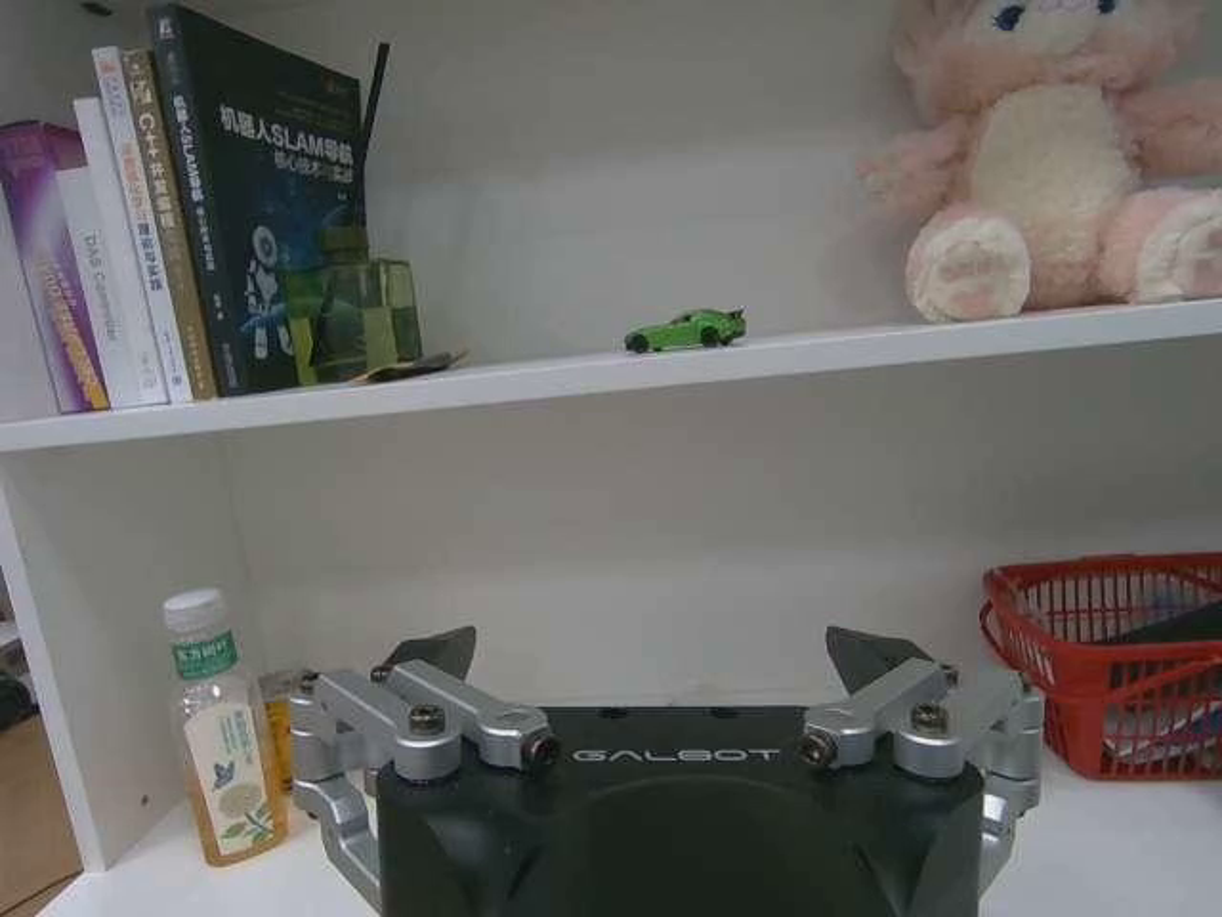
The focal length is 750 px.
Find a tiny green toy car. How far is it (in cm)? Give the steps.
Pixel: (686, 333)
Endpoints: (624, 336), (746, 324)
Apparent size = √((746 − 624)² + (336 − 324)²) = 123 px
Real size ≈ 8.1 cm
Distance from the camera = focal length × real size / apparent size = 750 × 8.1 / 123 = 49.4 cm
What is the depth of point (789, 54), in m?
0.622
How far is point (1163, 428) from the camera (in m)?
0.649
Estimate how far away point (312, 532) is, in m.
0.759
